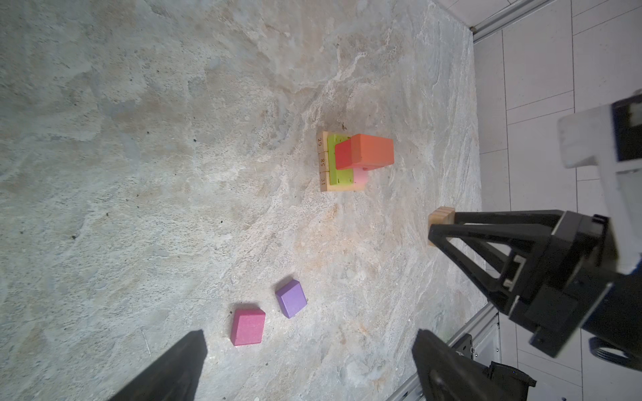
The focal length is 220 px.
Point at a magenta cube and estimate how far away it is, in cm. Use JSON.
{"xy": [248, 323], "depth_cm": 23.7}
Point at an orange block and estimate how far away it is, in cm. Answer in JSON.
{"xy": [366, 152], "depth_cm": 26.0}
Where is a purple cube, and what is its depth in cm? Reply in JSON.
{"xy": [291, 295], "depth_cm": 26.8}
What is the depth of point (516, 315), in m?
0.163
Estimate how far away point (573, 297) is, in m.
0.140
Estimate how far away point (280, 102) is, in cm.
27.5
